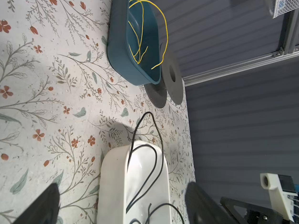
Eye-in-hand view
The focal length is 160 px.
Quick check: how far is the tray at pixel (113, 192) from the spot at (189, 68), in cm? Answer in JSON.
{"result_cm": 81.5}
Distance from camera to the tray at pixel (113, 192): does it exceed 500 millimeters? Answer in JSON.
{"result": false}
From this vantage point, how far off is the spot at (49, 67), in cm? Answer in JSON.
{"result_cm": 21.5}
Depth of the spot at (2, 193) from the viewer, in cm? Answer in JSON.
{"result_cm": 15.0}
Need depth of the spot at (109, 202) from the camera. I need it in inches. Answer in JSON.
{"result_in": 9.6}
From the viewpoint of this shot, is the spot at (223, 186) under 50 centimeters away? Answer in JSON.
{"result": false}
